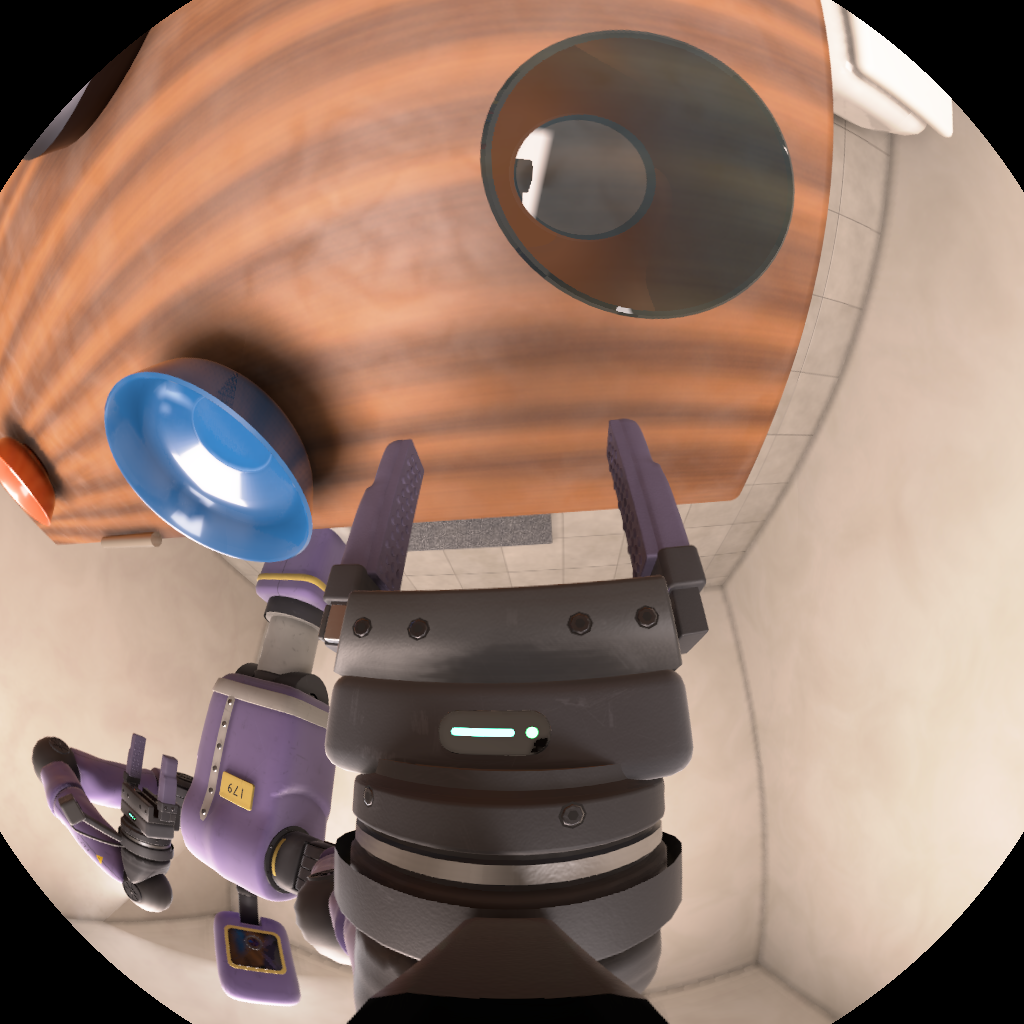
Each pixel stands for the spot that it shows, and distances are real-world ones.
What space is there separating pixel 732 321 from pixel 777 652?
200.0 cm

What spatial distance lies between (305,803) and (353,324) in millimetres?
572

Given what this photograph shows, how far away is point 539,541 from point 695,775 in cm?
160.9

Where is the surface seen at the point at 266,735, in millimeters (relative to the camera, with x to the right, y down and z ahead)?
(-324, 295, 339)

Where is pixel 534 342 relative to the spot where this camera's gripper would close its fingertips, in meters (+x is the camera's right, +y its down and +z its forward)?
(0.011, -0.059, 0.038)

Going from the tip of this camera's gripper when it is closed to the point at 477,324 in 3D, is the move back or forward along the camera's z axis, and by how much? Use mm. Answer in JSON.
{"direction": "forward", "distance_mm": 30}

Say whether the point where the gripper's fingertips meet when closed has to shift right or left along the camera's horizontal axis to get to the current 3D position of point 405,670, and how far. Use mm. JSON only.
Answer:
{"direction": "left", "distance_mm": 20}

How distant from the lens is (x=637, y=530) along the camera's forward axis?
0.092m

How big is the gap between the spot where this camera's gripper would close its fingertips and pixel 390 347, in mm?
94

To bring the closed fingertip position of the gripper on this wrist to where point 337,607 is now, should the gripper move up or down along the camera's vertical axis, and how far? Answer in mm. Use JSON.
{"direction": "down", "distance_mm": 48}

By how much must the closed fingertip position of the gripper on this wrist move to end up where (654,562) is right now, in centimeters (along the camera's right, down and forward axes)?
(3.6, 3.7, -4.2)

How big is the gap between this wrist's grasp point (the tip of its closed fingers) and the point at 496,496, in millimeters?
129

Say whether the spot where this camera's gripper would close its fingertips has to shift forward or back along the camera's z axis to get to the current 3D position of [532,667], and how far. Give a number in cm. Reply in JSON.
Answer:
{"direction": "back", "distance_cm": 6.7}

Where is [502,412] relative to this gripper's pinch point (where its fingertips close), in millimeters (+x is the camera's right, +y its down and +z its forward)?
(-5, -32, 72)

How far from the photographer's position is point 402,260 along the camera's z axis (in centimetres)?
13.1

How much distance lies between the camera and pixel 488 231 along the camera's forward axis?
122 millimetres

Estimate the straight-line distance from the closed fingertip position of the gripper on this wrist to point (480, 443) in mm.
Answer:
93

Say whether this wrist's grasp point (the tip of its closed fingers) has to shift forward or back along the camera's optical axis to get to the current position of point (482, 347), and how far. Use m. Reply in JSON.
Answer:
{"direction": "forward", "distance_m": 0.040}

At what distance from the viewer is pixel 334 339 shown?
0.159 metres

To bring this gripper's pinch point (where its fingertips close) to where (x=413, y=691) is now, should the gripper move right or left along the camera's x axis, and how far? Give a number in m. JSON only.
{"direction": "left", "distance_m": 0.018}
